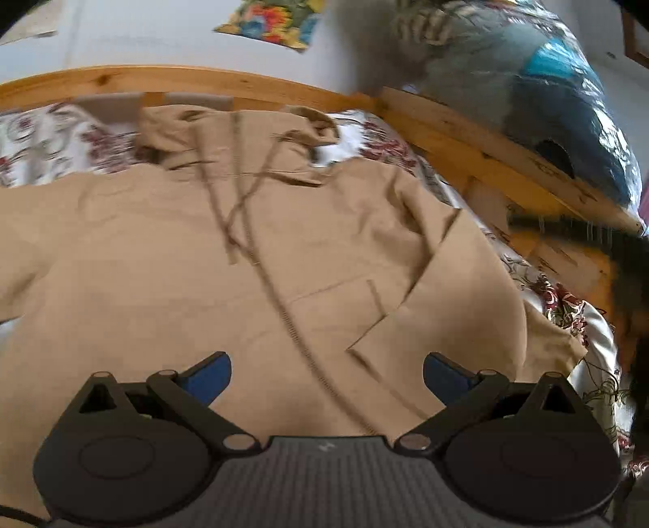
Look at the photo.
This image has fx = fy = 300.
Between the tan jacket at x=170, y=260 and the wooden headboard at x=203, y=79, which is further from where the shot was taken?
the wooden headboard

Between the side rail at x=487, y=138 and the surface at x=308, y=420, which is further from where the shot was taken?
the side rail at x=487, y=138

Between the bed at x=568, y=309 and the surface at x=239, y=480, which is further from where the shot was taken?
the bed at x=568, y=309

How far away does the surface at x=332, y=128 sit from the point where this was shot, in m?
0.50 m

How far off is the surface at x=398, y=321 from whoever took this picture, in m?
0.35 m

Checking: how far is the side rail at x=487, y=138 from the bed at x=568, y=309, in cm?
39 cm

